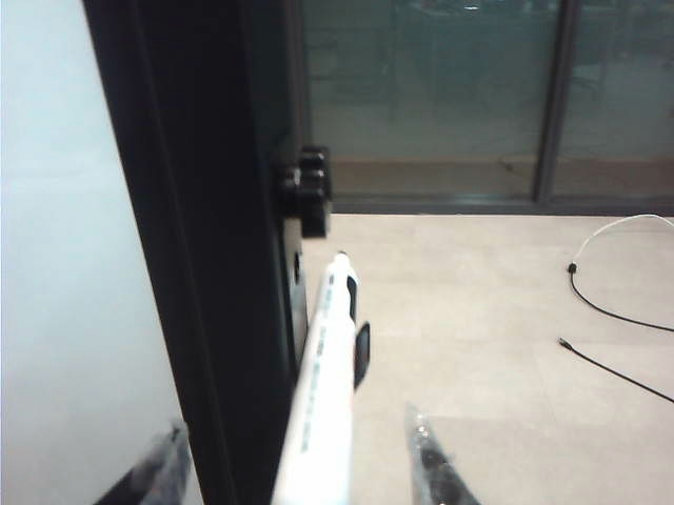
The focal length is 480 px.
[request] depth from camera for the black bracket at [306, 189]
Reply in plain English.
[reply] Roughly 4.1 in from the viewpoint.
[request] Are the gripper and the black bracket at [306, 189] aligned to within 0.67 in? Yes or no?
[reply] no
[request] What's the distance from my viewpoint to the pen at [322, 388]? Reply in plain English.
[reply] Close to 4.5 in.
